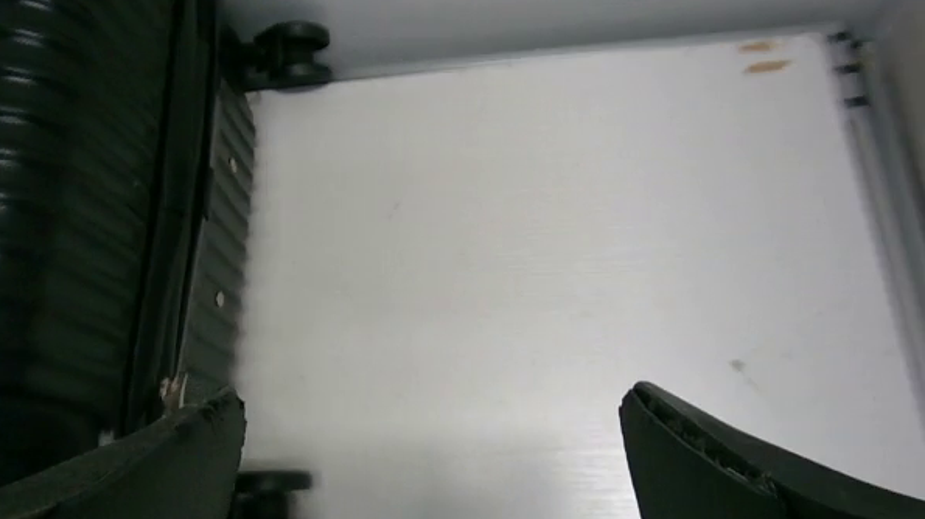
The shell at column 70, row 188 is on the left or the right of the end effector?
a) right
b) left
b
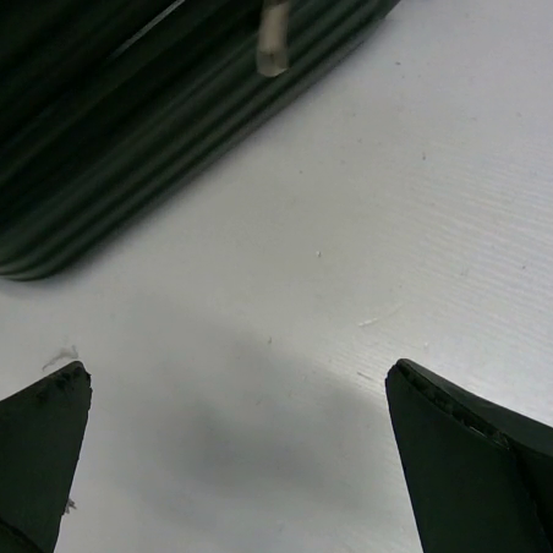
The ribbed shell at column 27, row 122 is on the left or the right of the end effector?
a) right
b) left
b
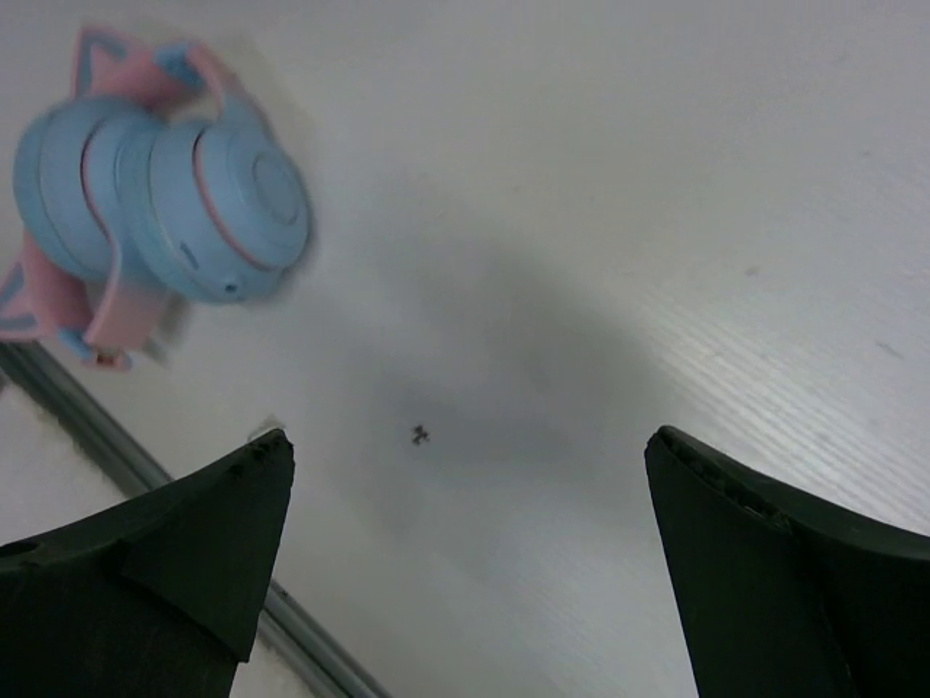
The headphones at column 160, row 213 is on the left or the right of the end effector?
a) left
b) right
a
